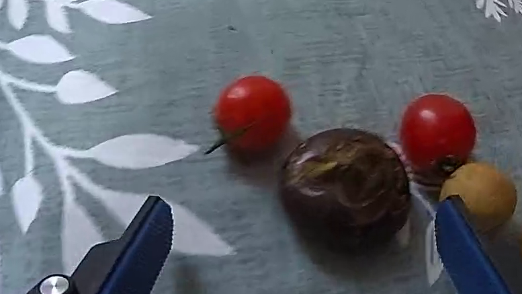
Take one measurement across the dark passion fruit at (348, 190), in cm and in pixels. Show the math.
True span ≈ 4.0 cm
Endpoints: (291, 219), (403, 163)
Apparent span = √((403 - 291)² + (219 - 163)²) = 125 px
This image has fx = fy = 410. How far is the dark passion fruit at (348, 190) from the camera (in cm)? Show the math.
Distance = focal length × true span / apparent span = 410 × 4.0 / 125 = 13.1 cm
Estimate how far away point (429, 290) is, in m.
0.121
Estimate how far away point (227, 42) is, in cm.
18.5
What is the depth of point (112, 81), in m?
0.165
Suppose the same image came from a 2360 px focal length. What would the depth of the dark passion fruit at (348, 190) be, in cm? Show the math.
Distance = focal length × true span / apparent span = 2360 × 4.0 / 125 = 75.5 cm
